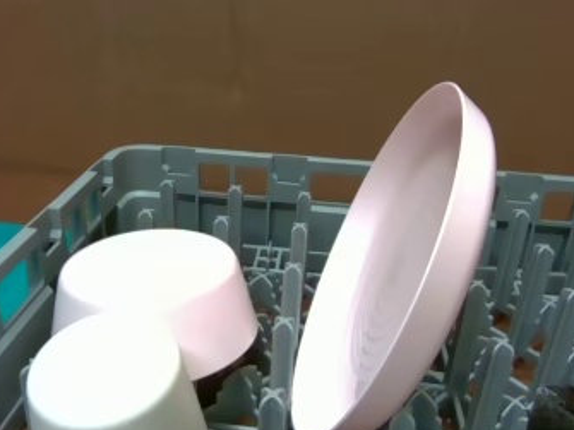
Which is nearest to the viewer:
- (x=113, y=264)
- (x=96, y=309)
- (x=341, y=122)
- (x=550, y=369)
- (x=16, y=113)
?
(x=96, y=309)

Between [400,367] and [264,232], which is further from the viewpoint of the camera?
[264,232]

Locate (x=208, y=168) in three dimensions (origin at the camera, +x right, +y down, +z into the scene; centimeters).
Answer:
(-7.0, -4.1, 48.7)

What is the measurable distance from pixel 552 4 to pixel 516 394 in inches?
14.17

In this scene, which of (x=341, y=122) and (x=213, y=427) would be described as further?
(x=341, y=122)

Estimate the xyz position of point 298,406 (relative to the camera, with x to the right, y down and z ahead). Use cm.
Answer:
(0.6, 9.4, 27.4)

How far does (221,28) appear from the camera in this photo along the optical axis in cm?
56.3

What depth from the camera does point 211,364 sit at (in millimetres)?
288

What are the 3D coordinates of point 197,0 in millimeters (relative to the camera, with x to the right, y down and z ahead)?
(-91, -217, 555)

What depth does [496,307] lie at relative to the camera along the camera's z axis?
1.448 feet

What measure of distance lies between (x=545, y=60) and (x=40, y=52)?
1.740ft

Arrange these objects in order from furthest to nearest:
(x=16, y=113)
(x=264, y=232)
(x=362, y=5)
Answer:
(x=16, y=113) → (x=362, y=5) → (x=264, y=232)

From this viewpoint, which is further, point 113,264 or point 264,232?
point 264,232

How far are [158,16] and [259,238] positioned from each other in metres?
0.263

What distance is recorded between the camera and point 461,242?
0.195m

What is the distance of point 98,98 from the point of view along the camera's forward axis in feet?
2.039

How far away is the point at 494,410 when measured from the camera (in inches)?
11.15

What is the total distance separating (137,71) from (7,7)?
0.536ft

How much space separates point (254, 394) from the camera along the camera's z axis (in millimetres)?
328

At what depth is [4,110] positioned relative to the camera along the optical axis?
2.148 feet

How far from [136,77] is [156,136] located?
68 mm

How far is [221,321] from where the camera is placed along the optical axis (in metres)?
0.294

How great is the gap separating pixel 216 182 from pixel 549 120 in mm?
333
